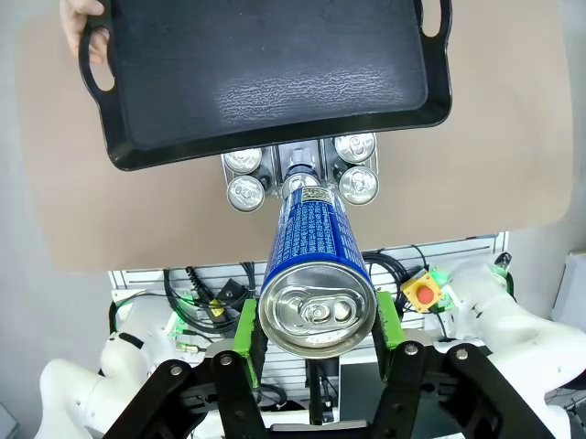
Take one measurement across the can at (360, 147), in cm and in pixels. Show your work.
Physical span: about 4.9 cm
Edge pixels: (337, 151), (375, 146)
Apparent span = sqrt((375 - 337)^2 + (151 - 146)^2) = 38 px
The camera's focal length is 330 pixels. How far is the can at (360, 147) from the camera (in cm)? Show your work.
Distance from the camera = focal length * physical span / apparent span = 330 * 4.9 / 38 = 42.6 cm
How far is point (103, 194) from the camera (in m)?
0.571
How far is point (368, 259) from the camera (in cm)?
76.2
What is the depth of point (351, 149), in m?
0.400
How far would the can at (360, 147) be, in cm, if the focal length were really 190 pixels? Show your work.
Distance from the camera = focal length * physical span / apparent span = 190 * 4.9 / 38 = 24.5 cm
